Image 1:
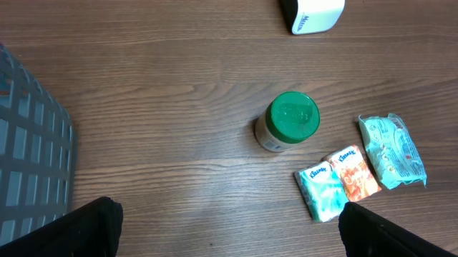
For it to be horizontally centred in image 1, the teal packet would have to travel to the left.
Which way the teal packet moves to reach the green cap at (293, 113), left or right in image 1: left.
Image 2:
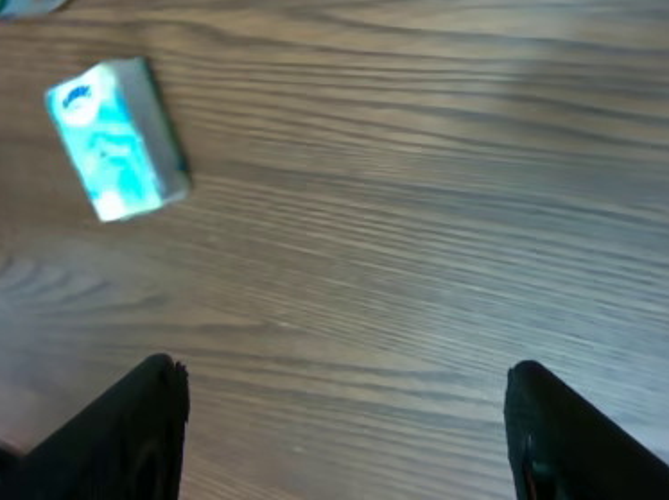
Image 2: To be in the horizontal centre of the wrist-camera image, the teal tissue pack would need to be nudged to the right.
